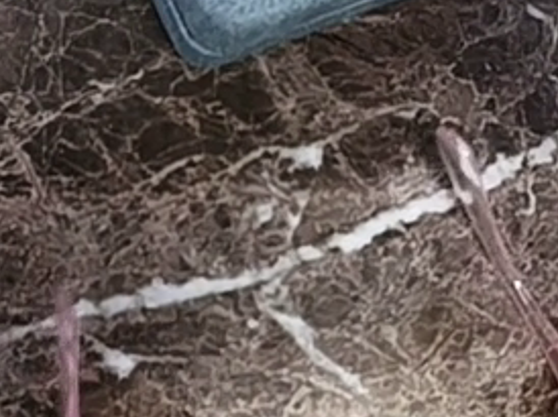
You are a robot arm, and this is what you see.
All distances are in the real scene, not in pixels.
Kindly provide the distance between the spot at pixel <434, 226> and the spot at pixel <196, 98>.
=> approx. 74 mm
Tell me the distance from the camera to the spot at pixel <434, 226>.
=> approx. 191 mm
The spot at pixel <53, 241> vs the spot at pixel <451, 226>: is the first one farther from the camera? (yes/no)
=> no
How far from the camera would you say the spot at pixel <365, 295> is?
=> approx. 184 mm
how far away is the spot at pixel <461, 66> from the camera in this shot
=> approx. 200 mm
